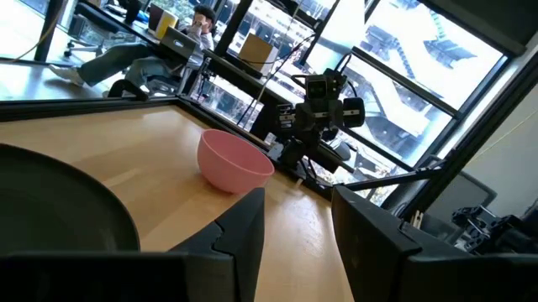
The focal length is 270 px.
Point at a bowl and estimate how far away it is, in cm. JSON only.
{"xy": [236, 167], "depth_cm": 44.4}
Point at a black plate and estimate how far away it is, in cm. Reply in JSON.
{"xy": [62, 213], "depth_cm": 26.5}
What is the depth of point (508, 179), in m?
1.78
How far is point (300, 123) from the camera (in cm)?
58.6
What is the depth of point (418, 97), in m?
3.03
